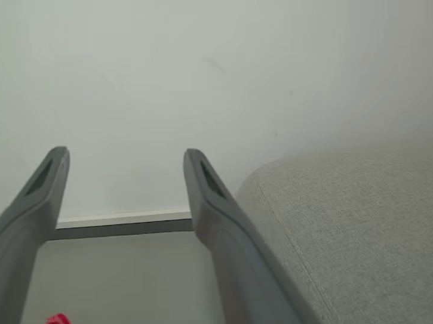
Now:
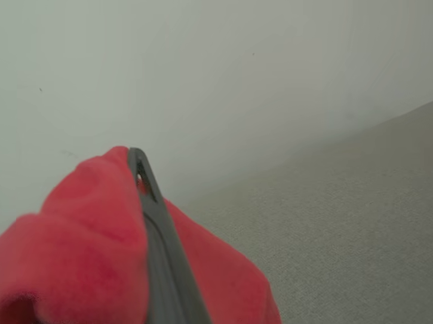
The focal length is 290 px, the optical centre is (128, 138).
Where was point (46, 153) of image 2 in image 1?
[183, 58]
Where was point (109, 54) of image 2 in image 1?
out of view
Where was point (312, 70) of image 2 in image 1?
out of view
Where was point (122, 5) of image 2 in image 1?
out of view
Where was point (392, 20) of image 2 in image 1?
out of view
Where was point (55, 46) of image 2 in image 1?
out of view
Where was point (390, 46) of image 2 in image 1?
out of view
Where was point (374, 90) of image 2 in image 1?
out of view
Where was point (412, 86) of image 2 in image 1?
out of view
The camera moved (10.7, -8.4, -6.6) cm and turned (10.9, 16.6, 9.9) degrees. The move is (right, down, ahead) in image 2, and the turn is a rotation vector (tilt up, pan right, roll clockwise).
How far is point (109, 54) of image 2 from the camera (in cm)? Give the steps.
Same point in image 1: out of view, so can't triangulate
Depth ≈ 65.7 cm
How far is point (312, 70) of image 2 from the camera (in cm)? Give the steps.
Same point in image 1: out of view, so can't triangulate
Depth ≈ 78.2 cm
